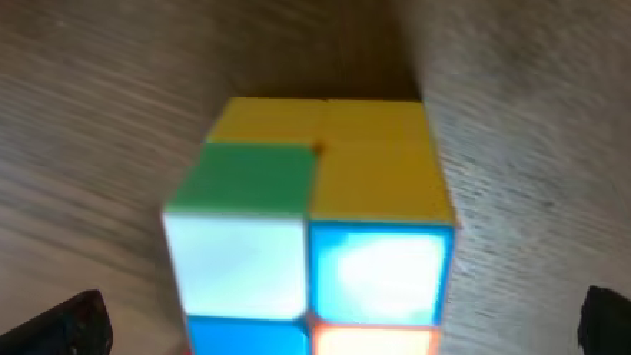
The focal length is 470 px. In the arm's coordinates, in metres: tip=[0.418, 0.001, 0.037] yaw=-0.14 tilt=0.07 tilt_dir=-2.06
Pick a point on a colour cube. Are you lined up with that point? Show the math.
Colour cube: at (311, 222)
Where the gripper would land: (332, 317)
Error right in the picture ≈ -0.004 m
Error up in the picture ≈ 0.029 m
Picture right, in the arm's axes = (cos(yaw), sin(yaw)) = (cos(-0.14), sin(-0.14)) = (0.990, -0.140)
Picture up, in the arm's axes = (-sin(yaw), cos(yaw)) = (0.140, 0.990)
Move = error right × picture right + error up × picture up = -0.004 × (0.990, -0.140) + 0.029 × (0.140, 0.990) = (0.000, 0.029) m
New position = tip + move = (0.418, 0.001) + (0.000, 0.029) = (0.418, 0.030) m
Length of the move = √(0.000² + 0.029²) = 0.029 m
Lined up (within 0.02 m)? 0.029 ≥ 0.02, so no
